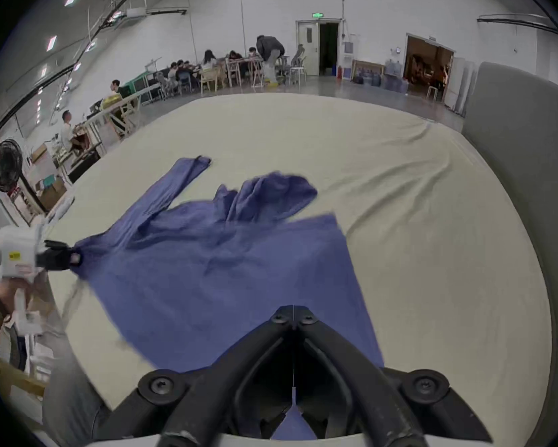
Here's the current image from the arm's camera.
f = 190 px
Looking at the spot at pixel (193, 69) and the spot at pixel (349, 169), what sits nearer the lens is the spot at pixel (349, 169).
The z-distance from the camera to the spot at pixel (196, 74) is 164.6 inches.
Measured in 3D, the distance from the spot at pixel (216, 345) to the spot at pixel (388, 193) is 16.5 inches.
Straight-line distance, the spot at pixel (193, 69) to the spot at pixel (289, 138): 248.8 inches.
